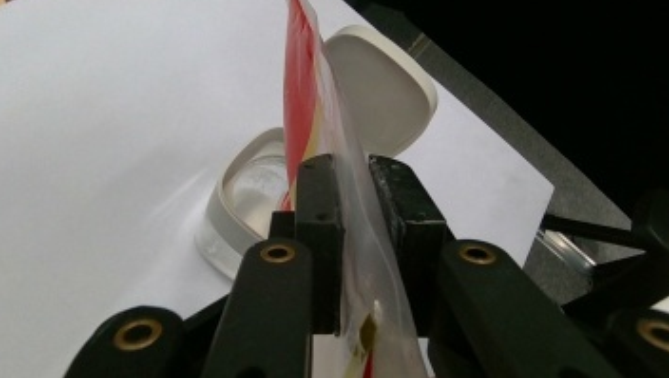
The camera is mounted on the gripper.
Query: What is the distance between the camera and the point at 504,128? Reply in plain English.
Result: From where the picture was taken, the point at 504,128 is about 1522 mm away.
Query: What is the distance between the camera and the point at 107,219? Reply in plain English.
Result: From where the picture was taken, the point at 107,219 is about 288 mm away.
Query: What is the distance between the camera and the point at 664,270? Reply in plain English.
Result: From where the picture was taken, the point at 664,270 is about 418 mm away.
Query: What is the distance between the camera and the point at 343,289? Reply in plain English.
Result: From where the picture was taken, the point at 343,289 is about 85 mm away.
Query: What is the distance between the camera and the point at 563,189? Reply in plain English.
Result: From where the picture was taken, the point at 563,189 is about 1546 mm away.
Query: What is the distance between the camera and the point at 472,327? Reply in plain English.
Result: From where the picture was taken, the point at 472,327 is about 64 mm away.
